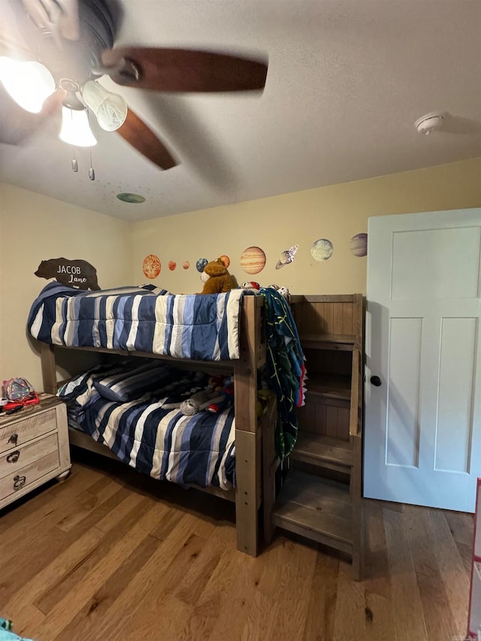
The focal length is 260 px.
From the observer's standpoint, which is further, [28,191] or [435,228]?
[28,191]

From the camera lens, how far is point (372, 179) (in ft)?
6.19

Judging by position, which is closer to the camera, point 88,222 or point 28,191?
point 28,191

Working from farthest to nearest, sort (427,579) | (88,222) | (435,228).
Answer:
(88,222), (435,228), (427,579)

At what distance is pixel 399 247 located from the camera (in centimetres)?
173

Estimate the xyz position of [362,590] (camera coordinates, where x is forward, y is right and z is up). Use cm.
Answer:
(126, 60, -132)

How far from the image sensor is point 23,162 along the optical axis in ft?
5.54

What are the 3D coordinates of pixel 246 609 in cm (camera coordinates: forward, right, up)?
(118, 3, -132)

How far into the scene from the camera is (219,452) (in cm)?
151

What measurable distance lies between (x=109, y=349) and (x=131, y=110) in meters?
1.36

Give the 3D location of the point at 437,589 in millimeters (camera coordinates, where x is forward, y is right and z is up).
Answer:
(1268, 967, -1319)

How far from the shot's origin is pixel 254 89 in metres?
1.08

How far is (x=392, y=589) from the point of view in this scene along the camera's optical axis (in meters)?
1.27

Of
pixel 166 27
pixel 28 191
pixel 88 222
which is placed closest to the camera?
pixel 166 27

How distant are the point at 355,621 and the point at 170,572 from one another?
89cm

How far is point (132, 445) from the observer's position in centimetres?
175

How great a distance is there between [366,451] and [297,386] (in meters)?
0.90

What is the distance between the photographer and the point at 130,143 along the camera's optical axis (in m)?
1.41

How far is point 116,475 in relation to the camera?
6.98 ft

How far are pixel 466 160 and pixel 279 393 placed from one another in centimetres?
191

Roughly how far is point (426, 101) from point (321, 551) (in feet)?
7.74

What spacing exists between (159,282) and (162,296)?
1.41m

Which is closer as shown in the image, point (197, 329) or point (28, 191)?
point (197, 329)
